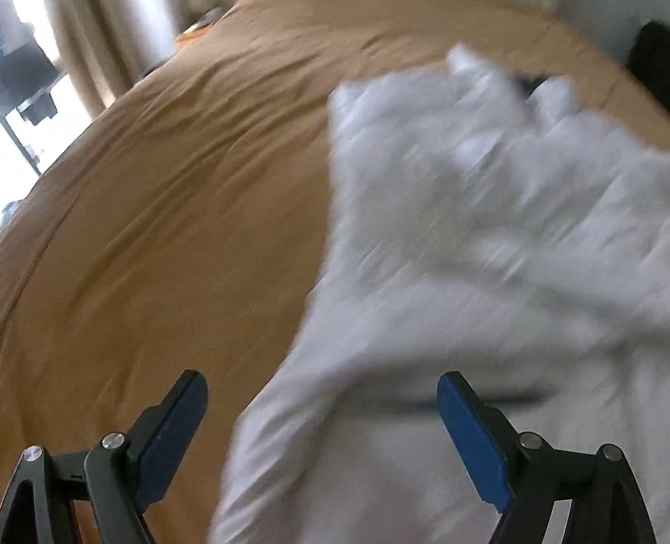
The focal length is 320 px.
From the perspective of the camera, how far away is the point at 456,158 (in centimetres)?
29.5

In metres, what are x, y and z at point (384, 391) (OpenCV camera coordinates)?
(0.028, 0.067, 0.172)

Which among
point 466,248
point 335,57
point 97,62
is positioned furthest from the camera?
point 97,62

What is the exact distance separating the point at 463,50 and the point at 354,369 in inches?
21.24

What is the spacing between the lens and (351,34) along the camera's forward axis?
0.612m

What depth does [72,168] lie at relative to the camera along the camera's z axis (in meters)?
0.351

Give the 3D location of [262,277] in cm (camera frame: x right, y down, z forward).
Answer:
(-6.1, 0.5, 26.9)

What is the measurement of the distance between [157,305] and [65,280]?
0.415 feet

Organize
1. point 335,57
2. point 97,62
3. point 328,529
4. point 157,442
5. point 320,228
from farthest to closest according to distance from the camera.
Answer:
point 97,62
point 335,57
point 320,228
point 328,529
point 157,442

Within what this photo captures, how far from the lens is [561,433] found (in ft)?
0.490

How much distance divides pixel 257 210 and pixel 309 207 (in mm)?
52

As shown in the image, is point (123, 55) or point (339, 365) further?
point (123, 55)

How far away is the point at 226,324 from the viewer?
24.6 cm

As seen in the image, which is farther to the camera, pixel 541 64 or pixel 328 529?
pixel 541 64

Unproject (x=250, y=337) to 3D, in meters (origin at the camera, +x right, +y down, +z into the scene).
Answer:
(-0.065, 0.050, 0.240)

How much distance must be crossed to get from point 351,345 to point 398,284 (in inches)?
2.13

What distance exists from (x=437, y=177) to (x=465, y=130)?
0.335 ft

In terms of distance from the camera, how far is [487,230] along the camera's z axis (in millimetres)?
244

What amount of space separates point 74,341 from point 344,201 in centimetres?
27.4

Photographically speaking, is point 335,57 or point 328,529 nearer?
point 328,529

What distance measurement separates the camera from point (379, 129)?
0.317m

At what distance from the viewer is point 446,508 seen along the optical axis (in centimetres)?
13.0

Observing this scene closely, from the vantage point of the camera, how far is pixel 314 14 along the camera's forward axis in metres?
0.758
